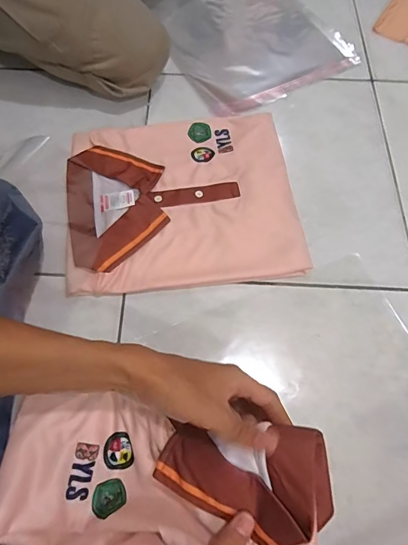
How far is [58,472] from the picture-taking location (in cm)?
41.2

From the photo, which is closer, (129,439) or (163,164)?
(129,439)

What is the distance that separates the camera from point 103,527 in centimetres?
42.0

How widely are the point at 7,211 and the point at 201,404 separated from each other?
1.004 ft

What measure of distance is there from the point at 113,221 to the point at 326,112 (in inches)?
15.72

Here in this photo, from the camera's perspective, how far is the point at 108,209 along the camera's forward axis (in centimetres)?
56.1

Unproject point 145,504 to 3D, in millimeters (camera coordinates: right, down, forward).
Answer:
(-62, 236, 426)

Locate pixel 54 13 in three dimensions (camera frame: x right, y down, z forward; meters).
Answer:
(-0.202, -0.348, 0.489)

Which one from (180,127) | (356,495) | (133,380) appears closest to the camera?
(133,380)

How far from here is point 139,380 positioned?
0.35m

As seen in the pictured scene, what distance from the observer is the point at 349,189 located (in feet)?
1.98

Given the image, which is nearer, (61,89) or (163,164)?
(163,164)

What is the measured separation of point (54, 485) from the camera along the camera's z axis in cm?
40.9

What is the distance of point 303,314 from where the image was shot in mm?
536

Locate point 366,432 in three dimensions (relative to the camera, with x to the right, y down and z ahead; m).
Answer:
(0.187, 0.183, 0.487)

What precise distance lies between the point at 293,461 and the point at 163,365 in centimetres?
13.3

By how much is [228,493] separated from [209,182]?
1.304 feet

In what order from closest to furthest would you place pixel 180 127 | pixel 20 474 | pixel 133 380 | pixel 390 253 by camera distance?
pixel 133 380 < pixel 20 474 < pixel 390 253 < pixel 180 127

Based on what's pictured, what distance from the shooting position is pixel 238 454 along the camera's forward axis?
369 mm

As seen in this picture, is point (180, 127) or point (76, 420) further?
point (180, 127)

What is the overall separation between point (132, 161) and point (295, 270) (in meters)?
0.29

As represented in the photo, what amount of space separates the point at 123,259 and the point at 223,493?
29.7cm

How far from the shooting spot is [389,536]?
0.45 m
